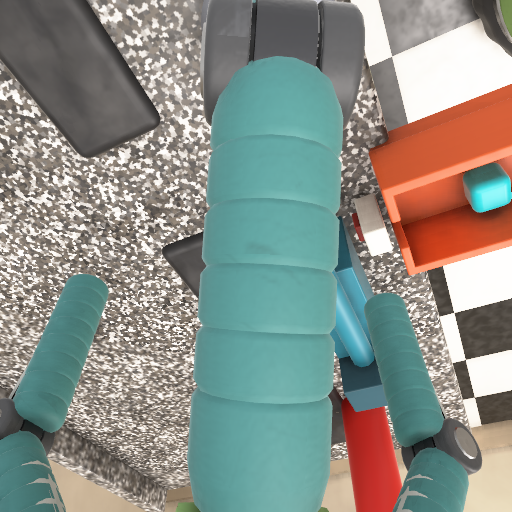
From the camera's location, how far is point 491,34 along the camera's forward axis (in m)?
1.076

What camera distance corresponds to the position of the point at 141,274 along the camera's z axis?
0.516m

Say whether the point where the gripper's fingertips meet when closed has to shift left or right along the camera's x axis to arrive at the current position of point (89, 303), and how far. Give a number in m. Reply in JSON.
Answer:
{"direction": "left", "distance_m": 0.048}

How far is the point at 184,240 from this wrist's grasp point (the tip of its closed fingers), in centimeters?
35.3

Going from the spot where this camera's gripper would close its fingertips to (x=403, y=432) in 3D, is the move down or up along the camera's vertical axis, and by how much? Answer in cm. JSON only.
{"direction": "down", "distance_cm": 5.5}

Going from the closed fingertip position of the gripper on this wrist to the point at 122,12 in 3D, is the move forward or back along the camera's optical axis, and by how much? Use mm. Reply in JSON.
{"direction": "forward", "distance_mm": 197}

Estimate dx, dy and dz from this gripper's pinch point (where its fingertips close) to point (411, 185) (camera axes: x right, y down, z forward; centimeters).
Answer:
(12.6, -4.8, 21.8)

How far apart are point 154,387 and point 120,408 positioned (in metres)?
0.095

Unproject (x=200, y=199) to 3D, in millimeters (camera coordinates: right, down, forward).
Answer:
(-56, -57, 443)

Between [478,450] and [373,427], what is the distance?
1.897ft

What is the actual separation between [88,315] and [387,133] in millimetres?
340

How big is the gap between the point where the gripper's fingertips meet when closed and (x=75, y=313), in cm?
5.6

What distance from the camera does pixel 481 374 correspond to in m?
2.285

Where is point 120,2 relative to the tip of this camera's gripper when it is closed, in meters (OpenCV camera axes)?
(-0.096, -0.177, 0.192)

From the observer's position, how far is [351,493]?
108.49 inches

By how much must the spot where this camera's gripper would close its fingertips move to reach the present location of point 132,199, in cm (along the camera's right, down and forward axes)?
(-12.1, -4.8, 31.2)

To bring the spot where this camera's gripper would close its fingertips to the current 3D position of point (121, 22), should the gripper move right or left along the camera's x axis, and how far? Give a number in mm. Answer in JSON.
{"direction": "left", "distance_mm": 98}

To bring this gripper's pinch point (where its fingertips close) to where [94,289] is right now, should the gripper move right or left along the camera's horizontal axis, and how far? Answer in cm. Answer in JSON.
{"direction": "left", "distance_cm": 4.8}

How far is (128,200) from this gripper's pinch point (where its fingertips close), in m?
0.341

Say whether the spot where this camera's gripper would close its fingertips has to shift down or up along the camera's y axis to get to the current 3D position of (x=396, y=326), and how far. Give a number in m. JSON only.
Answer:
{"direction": "down", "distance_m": 0.030}
